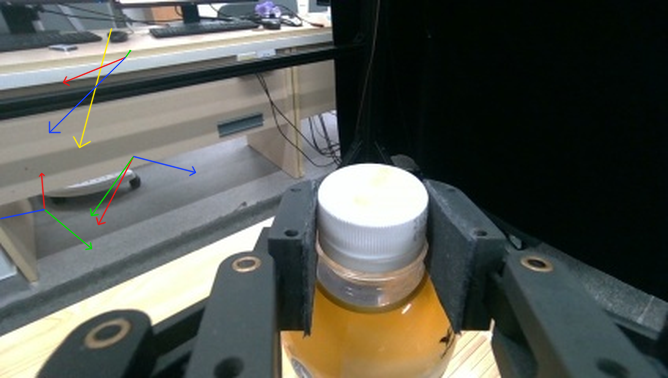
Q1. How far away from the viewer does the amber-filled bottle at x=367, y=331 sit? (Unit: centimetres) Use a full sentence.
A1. The amber-filled bottle at x=367, y=331 has a depth from the camera of 8.1 centimeters.

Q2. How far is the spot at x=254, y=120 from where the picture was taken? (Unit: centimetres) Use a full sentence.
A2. Measured from the camera, the spot at x=254, y=120 is 154.6 centimeters away.

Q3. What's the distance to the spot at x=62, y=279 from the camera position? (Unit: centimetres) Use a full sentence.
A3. The spot at x=62, y=279 appears at a camera distance of 123.8 centimeters.

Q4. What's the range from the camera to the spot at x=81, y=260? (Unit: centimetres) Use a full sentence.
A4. From the lens, the spot at x=81, y=260 is about 131.9 centimeters away.

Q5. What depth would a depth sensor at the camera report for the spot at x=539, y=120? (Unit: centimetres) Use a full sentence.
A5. The picture puts the spot at x=539, y=120 at a depth of 116.0 centimeters.

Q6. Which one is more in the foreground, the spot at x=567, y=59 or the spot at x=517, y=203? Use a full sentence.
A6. Looking at the spot at x=567, y=59 and the spot at x=517, y=203, the camera sits closer to the spot at x=567, y=59.

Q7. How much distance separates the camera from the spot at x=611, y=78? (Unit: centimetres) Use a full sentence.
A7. The estimated depth of the spot at x=611, y=78 from the camera is 96.7 centimeters.

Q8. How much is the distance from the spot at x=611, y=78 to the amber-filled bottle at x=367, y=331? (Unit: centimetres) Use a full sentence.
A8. A straight line from the spot at x=611, y=78 to the amber-filled bottle at x=367, y=331 would be 123.8 centimeters long.

